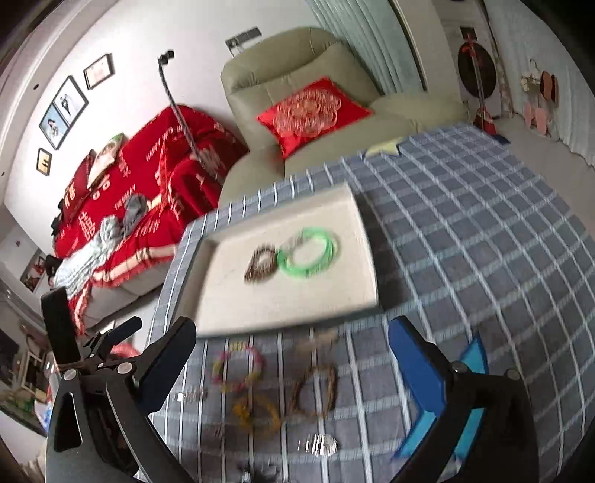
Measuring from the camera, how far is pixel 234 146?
1390mm

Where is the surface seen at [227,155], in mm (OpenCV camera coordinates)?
(-385, -594, 1263)

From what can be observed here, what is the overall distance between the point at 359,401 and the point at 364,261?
159mm

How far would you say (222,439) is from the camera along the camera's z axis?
187 millimetres

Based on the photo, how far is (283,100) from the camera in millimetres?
905

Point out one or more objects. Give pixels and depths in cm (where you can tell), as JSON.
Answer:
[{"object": "brown ring bracelet", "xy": [330, 386]}, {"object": "tray", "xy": [261, 309], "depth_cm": 28.5}, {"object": "pink-and-yellow bead bracelet", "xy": [256, 361]}]

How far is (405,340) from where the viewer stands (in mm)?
84

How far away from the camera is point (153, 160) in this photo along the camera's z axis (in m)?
1.30

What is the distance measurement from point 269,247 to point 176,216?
764 millimetres

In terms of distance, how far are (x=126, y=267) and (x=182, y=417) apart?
1214 mm

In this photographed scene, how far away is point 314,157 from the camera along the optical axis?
71.6cm

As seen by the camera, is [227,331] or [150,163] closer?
[227,331]

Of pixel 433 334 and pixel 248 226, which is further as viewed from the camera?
pixel 248 226

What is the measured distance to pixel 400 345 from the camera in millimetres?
89

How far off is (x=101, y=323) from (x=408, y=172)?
245.2 cm

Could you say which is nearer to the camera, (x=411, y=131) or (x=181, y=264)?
(x=181, y=264)

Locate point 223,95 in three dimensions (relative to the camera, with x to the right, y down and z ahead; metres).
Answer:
(-0.488, -1.144, 1.313)

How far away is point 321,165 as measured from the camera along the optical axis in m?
0.46
